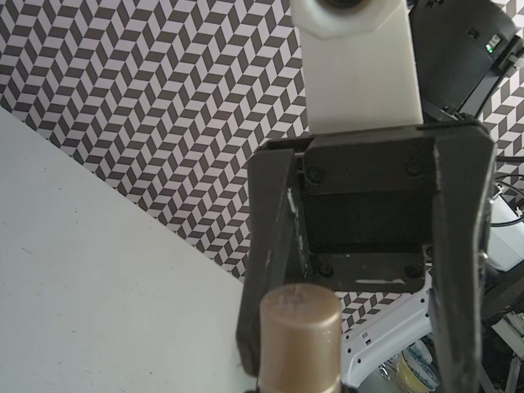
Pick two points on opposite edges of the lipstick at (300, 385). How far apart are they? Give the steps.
Physical size: about 2.0 cm
Endpoints: (257, 385), (341, 385)
Size in the image = 341 - 257 = 84 px
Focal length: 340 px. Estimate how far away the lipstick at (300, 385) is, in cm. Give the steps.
Depth = focal length * physical size / size in the image = 340 * 2.0 / 84 = 8.1 cm
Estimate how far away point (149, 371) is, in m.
0.470
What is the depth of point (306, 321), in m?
0.079
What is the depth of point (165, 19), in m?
0.599
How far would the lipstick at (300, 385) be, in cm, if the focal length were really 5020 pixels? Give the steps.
Depth = focal length * physical size / size in the image = 5020 * 2.0 / 84 = 119.5 cm
